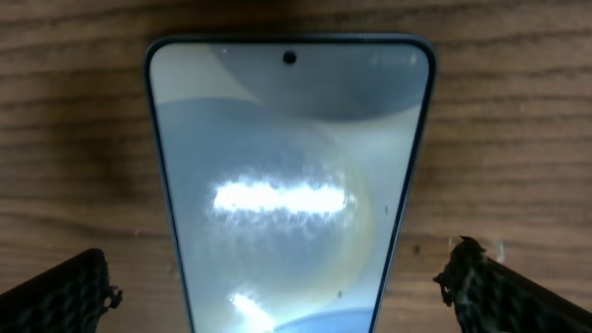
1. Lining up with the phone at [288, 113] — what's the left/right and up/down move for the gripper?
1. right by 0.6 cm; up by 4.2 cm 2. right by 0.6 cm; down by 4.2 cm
1. right by 0.6 cm; up by 4.2 cm
